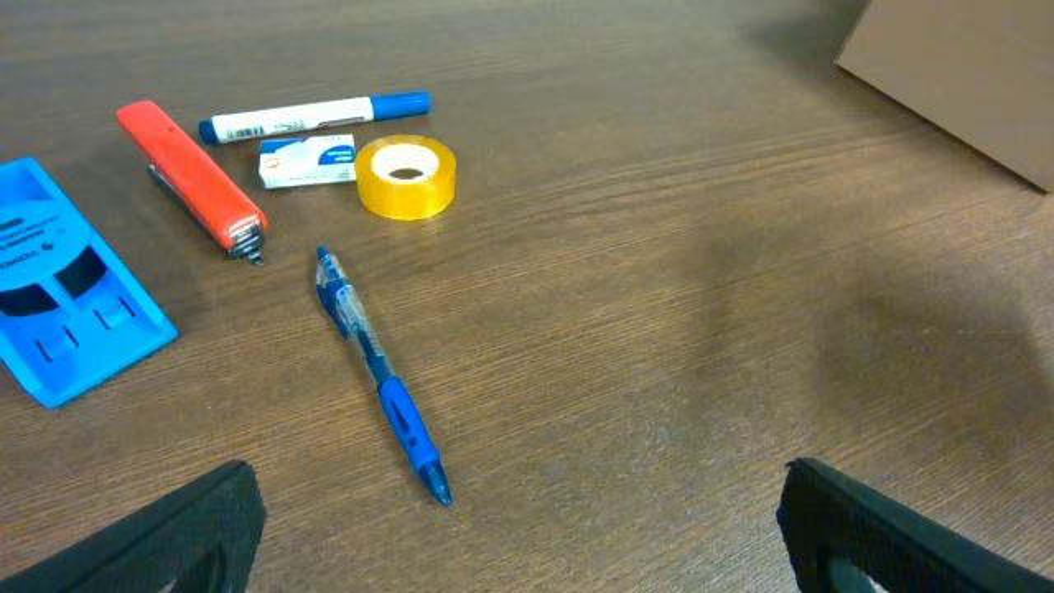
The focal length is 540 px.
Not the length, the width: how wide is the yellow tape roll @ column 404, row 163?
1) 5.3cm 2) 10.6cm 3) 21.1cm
1
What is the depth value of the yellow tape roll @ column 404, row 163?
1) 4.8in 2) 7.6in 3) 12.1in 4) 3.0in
3
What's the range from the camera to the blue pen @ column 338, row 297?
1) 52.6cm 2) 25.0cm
2
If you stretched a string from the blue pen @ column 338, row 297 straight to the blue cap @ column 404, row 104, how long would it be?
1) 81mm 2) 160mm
2
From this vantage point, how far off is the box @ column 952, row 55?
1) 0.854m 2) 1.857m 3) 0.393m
3
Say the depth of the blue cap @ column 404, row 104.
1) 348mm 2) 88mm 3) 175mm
1
